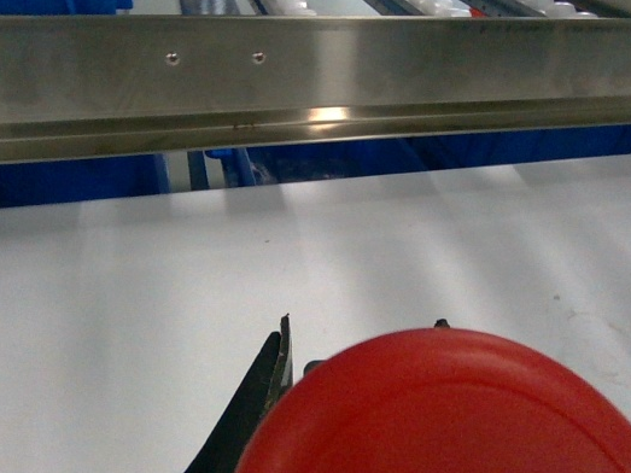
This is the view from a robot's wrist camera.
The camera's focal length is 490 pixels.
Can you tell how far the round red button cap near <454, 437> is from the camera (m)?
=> approx. 0.083 metres
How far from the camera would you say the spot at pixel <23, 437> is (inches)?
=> approx. 12.0 inches
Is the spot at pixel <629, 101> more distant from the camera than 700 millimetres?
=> nope
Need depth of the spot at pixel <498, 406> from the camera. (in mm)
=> approx. 73 millimetres
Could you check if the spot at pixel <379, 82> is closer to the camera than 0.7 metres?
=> yep
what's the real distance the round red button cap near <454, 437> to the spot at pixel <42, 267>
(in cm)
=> approx. 39.0 centimetres
